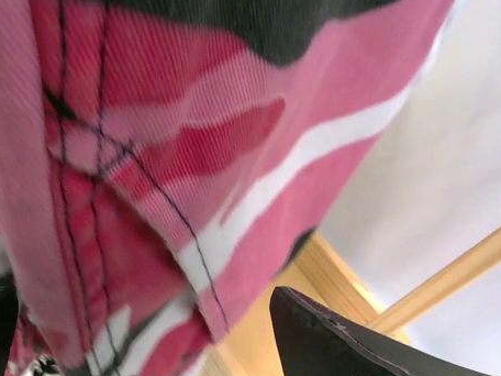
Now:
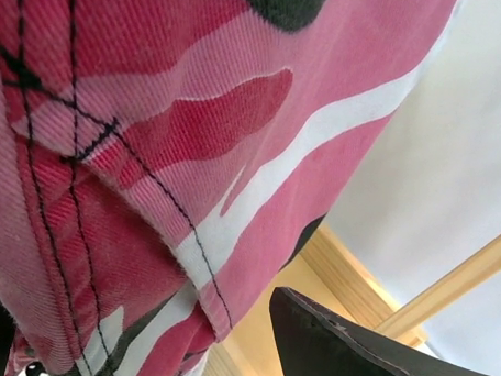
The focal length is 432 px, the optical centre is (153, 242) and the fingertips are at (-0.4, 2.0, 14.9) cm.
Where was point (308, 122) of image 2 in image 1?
[301, 141]
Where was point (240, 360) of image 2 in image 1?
[229, 359]
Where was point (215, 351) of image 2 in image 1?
[209, 352]
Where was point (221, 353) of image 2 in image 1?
[211, 352]
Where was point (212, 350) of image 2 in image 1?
[207, 352]
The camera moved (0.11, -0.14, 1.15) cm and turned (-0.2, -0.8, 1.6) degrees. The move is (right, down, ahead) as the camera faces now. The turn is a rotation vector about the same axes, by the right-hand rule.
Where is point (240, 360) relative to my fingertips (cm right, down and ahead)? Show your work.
In image 1: (229, 359)
Lens distortion: small
Corrected for the turn = (229, 359) rotated by (0.2, 0.8, -1.6) degrees = (238, 355)
Disparity in y = 355 − 360 = -5 px, too small to triangulate
Depth by eye ≈ 36.0 cm
Right of the camera = (x − centre x) × depth ÷ focal length = (240 − 153) × 36.0 ÷ 432 = 7.2 cm
Down from the camera = (y − centre y) × depth ÷ focal length = (360 − 242) × 36.0 ÷ 432 = 9.8 cm
Offset = (right, down, depth) − fingertips = (7.2, 9.8, 36.0) − (-0.4, 2.0, 14.9) = (7.6, 7.8, 21.1) cm
Is that point where the fingertips would close? no
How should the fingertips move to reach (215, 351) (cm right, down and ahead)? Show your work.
In image 1: (209, 352)
Lens distortion: small
Corrected for the turn = (209, 352) rotated by (0.2, 0.8, -1.6) degrees = (218, 349)
Disparity in x = 218 − 215 = 3 px, too small to triangulate
Depth by eye ≈ 37.2 cm
Right of the camera = (x − centre x) × depth ÷ focal length = (215 − 153) × 37.2 ÷ 432 = 5.3 cm
Down from the camera = (y − centre y) × depth ÷ focal length = (351 − 242) × 37.2 ÷ 432 = 9.4 cm
Offset = (right, down, depth) − fingertips = (5.3, 9.4, 37.2) − (-0.4, 2.0, 14.9) = (5.7, 7.4, 22.3) cm
Is that point where the fingertips would close? no
